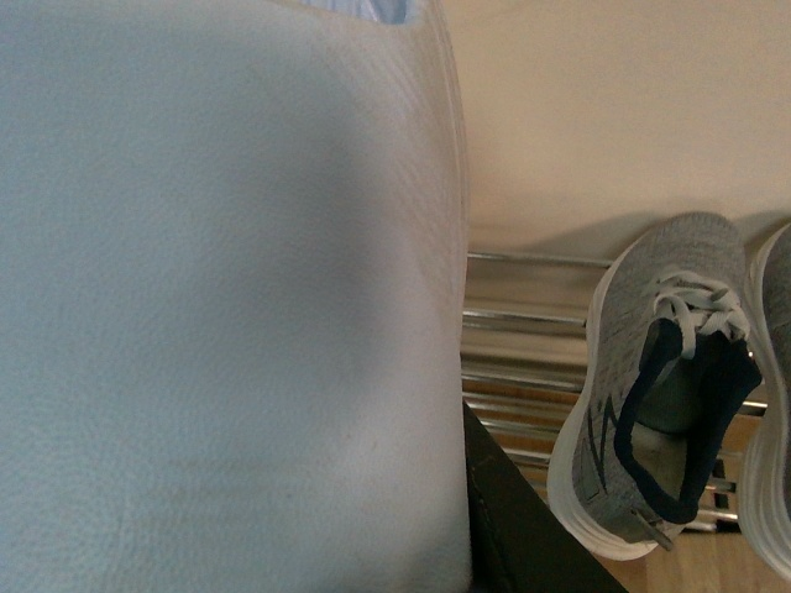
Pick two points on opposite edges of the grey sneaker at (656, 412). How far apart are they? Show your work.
Real span ≈ 25.8 cm
Edge pixels: (619, 559), (708, 214)
Span in pixels = sqrt((708 - 619)^2 + (559 - 214)^2) = 356 px
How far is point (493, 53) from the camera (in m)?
0.304
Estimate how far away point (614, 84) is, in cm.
30.8
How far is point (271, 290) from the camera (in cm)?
6.4
